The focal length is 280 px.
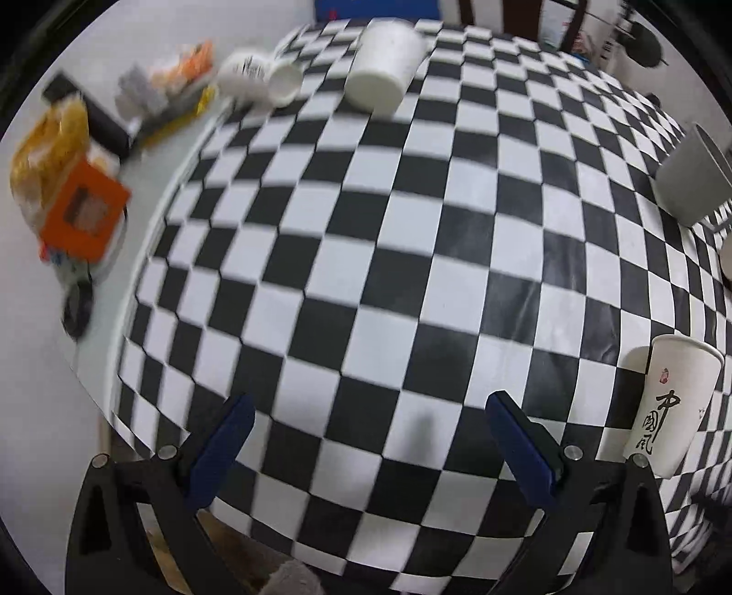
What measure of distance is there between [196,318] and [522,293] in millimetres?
236

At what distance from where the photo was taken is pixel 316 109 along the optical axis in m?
0.22

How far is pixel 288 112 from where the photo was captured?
0.23 metres

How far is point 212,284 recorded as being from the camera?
0.20m

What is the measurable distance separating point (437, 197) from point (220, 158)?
221 millimetres

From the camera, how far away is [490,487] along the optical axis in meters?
0.14

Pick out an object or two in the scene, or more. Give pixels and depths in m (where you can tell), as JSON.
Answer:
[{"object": "orange box", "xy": [83, 211]}, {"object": "checkered table", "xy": [389, 256], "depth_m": 0.178}, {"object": "white paper cup", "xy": [673, 403]}, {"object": "smaller white cup", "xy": [261, 78], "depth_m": 0.194}, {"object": "grey cup", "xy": [691, 183]}]

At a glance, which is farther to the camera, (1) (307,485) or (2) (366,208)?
(2) (366,208)

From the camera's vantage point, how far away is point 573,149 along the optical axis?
174 mm

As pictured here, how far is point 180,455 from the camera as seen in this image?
0.06m

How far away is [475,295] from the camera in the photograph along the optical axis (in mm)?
164

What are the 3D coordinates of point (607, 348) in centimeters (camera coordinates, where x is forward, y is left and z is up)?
(14.1, -16.5, -2.7)

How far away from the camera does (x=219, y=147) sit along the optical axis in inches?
9.30

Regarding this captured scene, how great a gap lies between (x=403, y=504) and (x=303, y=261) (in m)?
0.17

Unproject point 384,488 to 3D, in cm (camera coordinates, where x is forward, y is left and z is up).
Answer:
(14.7, -1.0, -10.9)

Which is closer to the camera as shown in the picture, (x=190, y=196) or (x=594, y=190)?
(x=594, y=190)

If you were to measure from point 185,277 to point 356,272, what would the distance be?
0.492 feet

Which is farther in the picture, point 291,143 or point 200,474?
point 291,143
